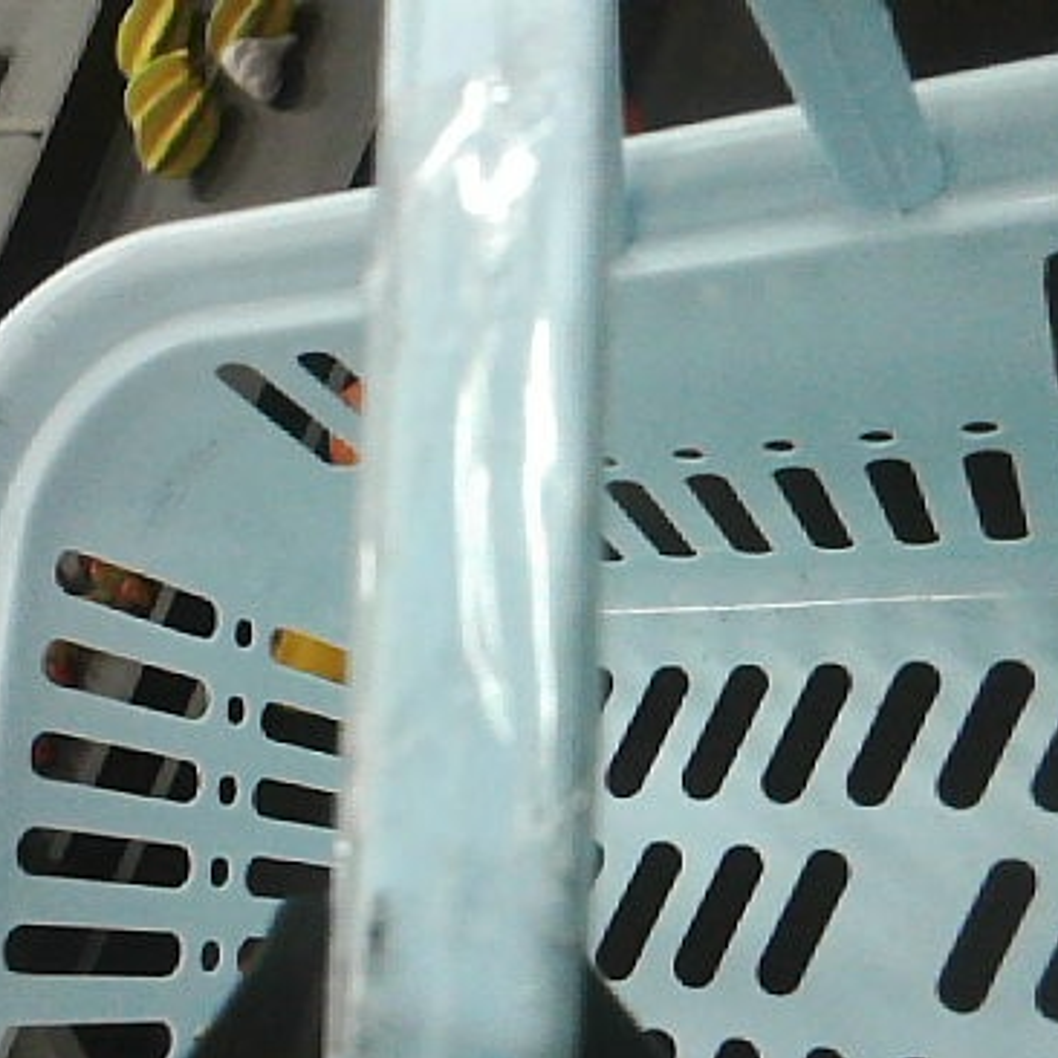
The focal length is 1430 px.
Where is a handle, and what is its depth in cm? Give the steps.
Position in the image: (463, 909)
Endpoints: (355, 687), (595, 701)
Size in the image = sqrt((595 - 355)**2 + (701 - 687)**2) = 240 px
Actual size ~ 1.4 cm
Distance from the camera = focal length * actual size / size in the image = 1430 * 1.4 / 240 = 8.3 cm
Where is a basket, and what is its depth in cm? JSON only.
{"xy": [984, 796], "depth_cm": 29.5}
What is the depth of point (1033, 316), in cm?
20.3
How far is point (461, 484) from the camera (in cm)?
8.5
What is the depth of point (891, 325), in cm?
21.0
